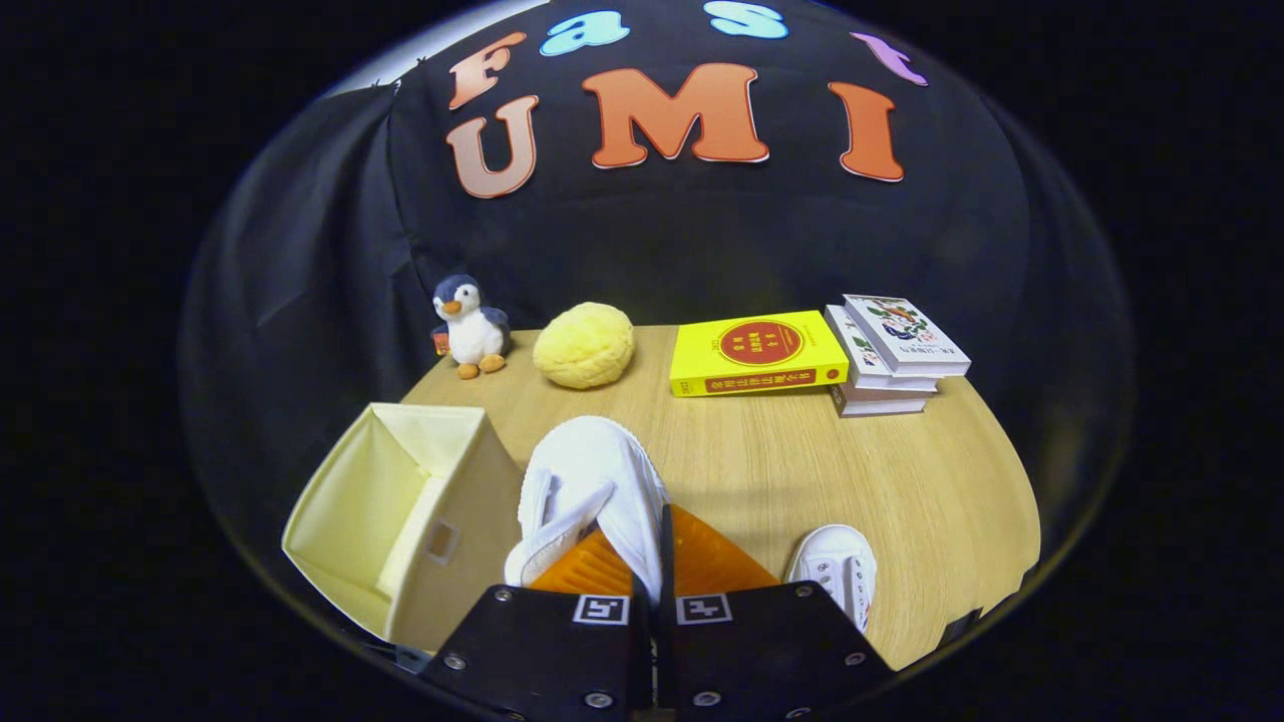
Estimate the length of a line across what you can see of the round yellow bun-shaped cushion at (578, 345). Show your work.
Real size ≈ 15.9 cm
Edge pixels: (535, 345), (633, 345)
Size in pixels = 633 - 535 = 98 px
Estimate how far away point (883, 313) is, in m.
0.484
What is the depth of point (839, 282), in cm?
61.2
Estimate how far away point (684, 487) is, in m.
0.361
